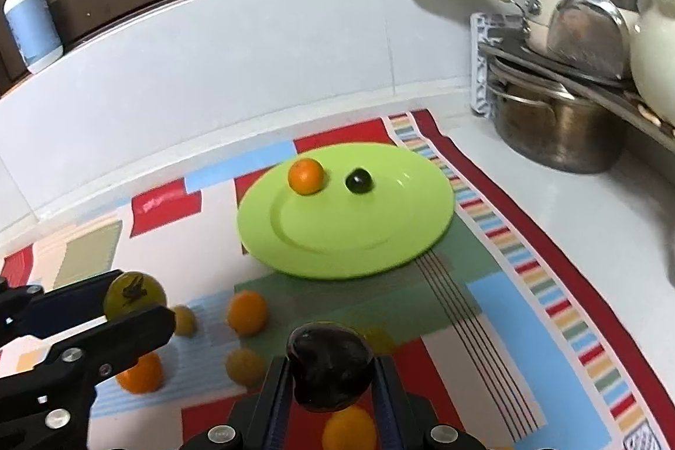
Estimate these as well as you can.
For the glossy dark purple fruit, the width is 1 inch.
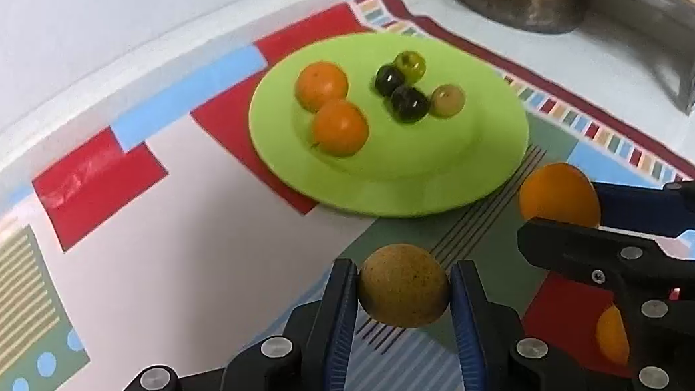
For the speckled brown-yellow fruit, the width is 1 inch.
